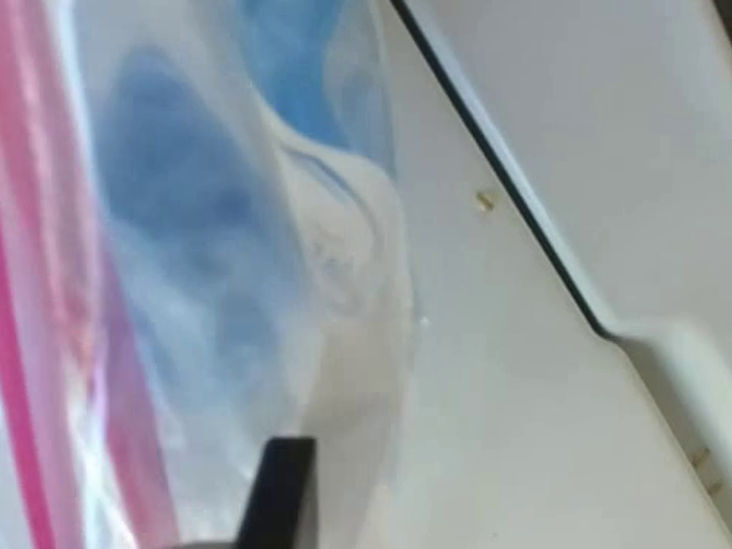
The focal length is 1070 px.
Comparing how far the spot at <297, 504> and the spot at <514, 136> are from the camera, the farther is the spot at <514, 136>.
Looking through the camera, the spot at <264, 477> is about 0.140 m away.
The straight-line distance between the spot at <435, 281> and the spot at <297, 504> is 0.227 m.
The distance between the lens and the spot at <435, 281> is 0.357 m.
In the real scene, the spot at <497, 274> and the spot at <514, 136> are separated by 0.046 m, point to point.
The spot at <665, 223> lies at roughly 0.364 m from the camera.
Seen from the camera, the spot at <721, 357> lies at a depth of 0.388 m.
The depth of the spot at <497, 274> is 0.359 m.
